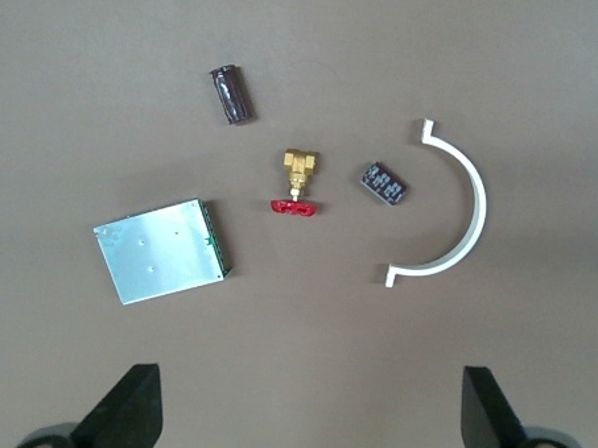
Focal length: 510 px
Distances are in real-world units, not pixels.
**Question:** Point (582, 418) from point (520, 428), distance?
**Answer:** about 63.4cm

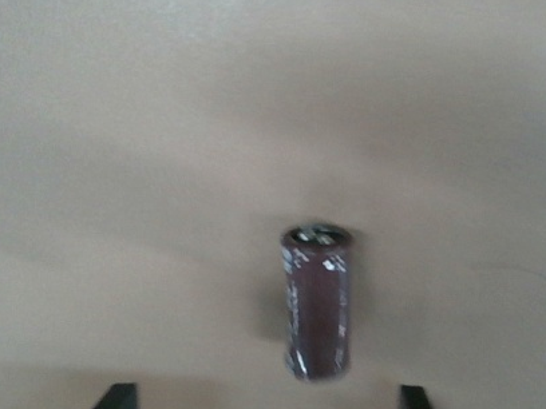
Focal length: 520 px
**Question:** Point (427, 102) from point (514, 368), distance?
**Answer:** about 13.2cm

